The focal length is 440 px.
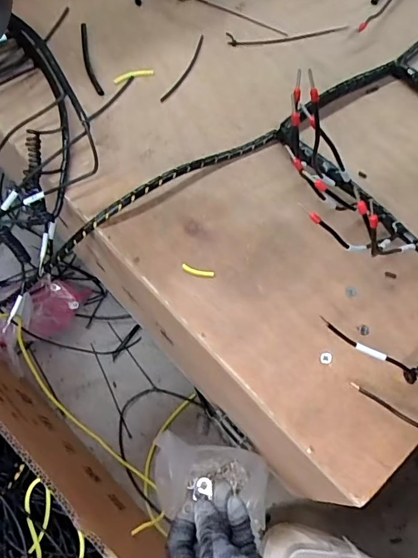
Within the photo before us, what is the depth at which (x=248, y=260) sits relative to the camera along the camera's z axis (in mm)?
361

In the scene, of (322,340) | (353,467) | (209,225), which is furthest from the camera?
(209,225)

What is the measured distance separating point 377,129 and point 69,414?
19.79 inches

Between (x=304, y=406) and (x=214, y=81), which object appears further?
(x=214, y=81)

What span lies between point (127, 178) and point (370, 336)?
9.59 inches

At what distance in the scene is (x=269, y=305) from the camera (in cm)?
34.5

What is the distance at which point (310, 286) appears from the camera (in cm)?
35.4

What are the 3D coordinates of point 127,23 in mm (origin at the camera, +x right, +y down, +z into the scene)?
(-88, -274, 478)

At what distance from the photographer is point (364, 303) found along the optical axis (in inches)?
13.52

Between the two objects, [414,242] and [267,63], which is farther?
[267,63]

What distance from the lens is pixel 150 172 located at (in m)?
0.396

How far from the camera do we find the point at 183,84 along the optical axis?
0.443 meters

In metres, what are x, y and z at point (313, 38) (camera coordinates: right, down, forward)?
(0.108, -0.251, 0.467)

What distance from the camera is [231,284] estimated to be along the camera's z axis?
352 millimetres

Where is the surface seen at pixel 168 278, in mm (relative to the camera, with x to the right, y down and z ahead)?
(-33, 0, 356)

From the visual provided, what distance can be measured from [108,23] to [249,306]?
355mm

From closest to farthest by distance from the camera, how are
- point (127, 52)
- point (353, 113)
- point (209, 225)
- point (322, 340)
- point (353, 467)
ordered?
point (353, 467), point (322, 340), point (209, 225), point (353, 113), point (127, 52)

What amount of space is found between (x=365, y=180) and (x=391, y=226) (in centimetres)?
5.5

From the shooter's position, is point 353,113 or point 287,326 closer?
point 287,326

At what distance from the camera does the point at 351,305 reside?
1.123 feet

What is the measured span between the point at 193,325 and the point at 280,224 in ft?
0.374

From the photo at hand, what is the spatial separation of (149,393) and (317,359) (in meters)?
0.344

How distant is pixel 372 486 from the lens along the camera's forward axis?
0.952 feet
